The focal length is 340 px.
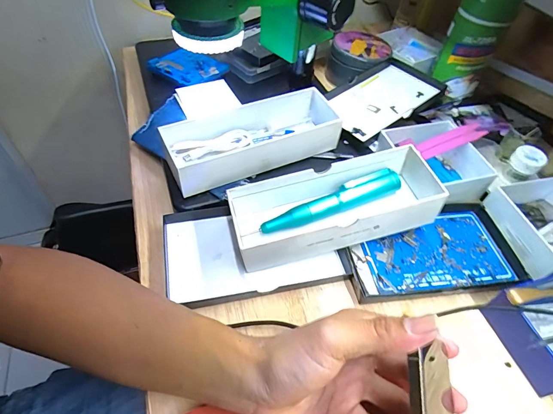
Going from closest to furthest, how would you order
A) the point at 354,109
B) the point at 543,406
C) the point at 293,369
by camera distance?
the point at 293,369 < the point at 543,406 < the point at 354,109

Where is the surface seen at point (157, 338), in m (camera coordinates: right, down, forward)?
(-0.082, 0.090, 0.236)

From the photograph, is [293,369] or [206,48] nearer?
[293,369]

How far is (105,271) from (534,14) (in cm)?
62.1

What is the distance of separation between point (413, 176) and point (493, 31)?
0.256m

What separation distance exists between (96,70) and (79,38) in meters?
0.072

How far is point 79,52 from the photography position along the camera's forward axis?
67.2cm

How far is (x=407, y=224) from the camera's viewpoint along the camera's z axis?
34.2 centimetres

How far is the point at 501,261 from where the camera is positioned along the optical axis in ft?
1.181

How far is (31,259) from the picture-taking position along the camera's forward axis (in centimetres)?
27.9

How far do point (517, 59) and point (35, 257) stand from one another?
0.650 m

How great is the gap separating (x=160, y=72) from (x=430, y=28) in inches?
19.83

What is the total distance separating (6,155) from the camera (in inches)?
36.82

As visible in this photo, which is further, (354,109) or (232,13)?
(354,109)

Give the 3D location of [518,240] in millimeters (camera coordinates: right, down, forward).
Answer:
(255, 35, 362)

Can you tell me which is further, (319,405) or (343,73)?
(343,73)

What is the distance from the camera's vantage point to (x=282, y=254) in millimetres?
320

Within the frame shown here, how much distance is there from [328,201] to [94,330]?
236 mm

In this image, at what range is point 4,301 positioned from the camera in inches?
10.11

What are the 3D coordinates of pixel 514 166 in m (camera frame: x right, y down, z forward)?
(0.294, -0.050, 0.425)

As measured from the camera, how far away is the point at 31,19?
654 mm

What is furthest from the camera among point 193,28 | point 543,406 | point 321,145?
point 321,145

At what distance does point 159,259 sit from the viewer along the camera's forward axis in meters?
0.343
